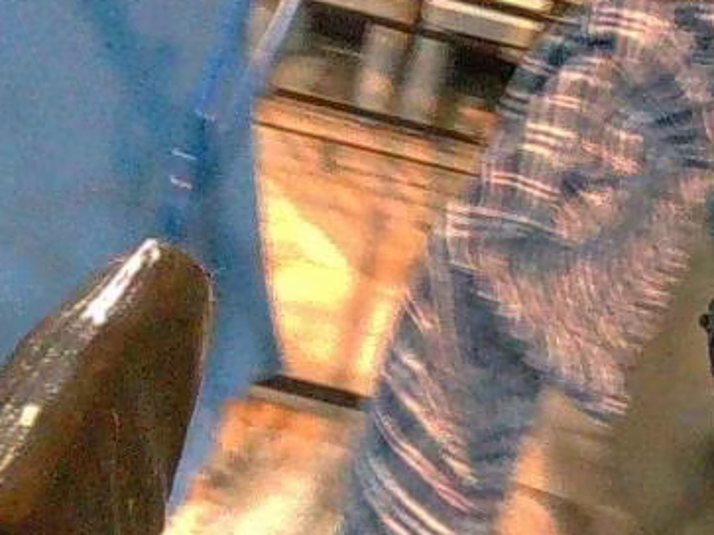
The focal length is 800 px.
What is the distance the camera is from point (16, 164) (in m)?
0.462

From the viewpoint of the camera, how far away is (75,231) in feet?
1.670

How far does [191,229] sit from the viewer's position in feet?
1.888

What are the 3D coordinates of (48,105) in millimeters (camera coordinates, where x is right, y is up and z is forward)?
(-176, 93, 460)

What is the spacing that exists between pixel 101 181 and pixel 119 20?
101 millimetres

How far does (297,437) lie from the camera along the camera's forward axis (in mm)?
968

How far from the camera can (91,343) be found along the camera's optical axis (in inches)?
2.82

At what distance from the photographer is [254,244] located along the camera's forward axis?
63.2cm

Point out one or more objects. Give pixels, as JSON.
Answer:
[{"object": "plaid garment", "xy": [547, 209]}]

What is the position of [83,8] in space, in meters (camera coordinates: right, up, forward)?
(-0.151, 0.144, 0.446)

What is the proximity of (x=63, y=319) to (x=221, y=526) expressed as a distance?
2.770 ft

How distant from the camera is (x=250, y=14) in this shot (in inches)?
20.37

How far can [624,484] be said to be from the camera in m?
0.983
